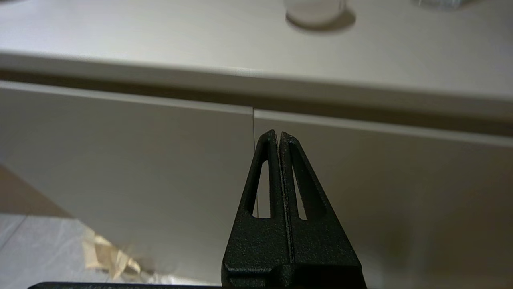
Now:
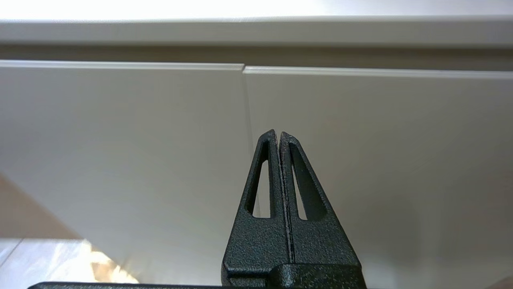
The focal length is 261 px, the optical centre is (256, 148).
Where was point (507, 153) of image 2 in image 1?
[496, 199]
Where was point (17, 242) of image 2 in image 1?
[23, 218]
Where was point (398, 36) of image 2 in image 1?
[406, 101]
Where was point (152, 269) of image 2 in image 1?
[152, 254]
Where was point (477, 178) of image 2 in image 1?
[465, 215]
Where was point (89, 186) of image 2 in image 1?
[95, 188]
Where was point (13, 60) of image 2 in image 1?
[24, 83]
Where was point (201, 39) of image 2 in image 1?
[212, 85]
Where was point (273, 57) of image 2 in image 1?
[282, 104]
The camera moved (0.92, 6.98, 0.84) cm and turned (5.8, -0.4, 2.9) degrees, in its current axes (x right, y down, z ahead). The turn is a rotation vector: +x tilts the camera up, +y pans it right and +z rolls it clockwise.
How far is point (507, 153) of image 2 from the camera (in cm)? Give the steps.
Match in image 1: (496, 199)
Lens distortion: small
Corrected for the turn = (496, 199) rotated by (-5.8, 0.4, -2.9) degrees = (508, 215)
Parallax in y = 215 − 153 = 62 px
Pixels from centre = 215 − 148 = 67 px
Depth = (focal length × move down − pixels from centre × move ahead) / parallax = (261 × 6.98 − 67 × 0.84) / 62 = (1821.78 − 56.28) / 62 = 1765.5 / 62 = 28.5 cm
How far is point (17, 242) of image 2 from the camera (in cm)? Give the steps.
Match in image 1: (23, 218)
Lens distortion: small
Corrected for the turn = (23, 218) rotated by (-5.8, 0.4, -2.9) degrees = (23, 259)
Parallax in y = 259 − 242 = 17 px
Pixels from centre = 259 − 148 = 111 px
Depth = (focal length × move down − pixels from centre × move ahead) / parallax = (261 × 6.98 − 111 × 0.84) / 17 = (1821.78 − 93.24) / 17 = 1728.54 / 17 = 101.7 cm
